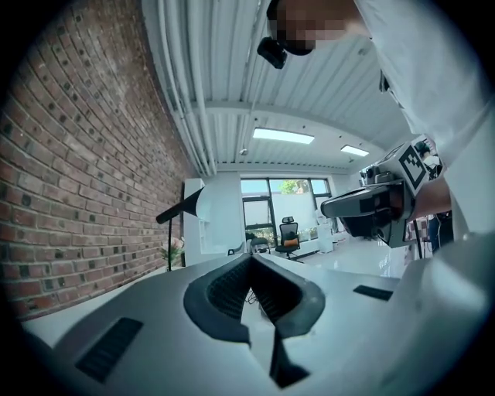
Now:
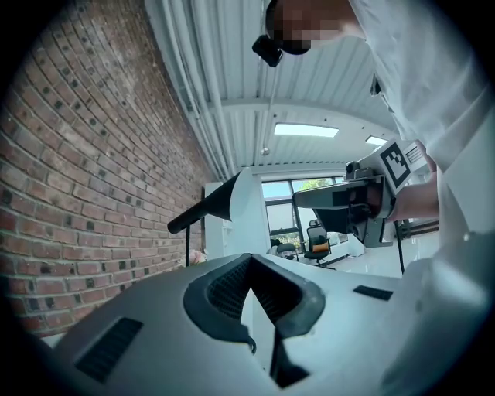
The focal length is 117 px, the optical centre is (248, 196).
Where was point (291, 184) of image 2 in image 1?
[269, 182]
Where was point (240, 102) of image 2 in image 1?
[223, 105]
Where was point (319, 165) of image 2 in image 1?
[295, 167]
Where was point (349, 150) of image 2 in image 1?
[324, 156]
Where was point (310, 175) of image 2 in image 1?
[287, 175]
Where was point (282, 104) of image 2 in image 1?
[263, 111]
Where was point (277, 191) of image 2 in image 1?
[254, 188]
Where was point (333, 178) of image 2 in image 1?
[309, 179]
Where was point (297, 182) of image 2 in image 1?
[275, 180]
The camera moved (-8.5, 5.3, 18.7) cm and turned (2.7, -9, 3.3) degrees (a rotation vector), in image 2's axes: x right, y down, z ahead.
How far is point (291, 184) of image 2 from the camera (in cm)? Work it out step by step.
In image 1: (269, 182)
Lens distortion: small
Without the rotation = (269, 182) rotated by (-2.7, 9, -3.3) degrees = (288, 185)
Disparity in x = 288 - 291 = -3 px, too small to triangulate
Depth ≈ 343.9 cm
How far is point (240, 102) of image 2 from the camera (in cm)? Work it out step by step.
In image 1: (223, 105)
Lens distortion: too large to triangulate
Depth ≈ 138.1 cm
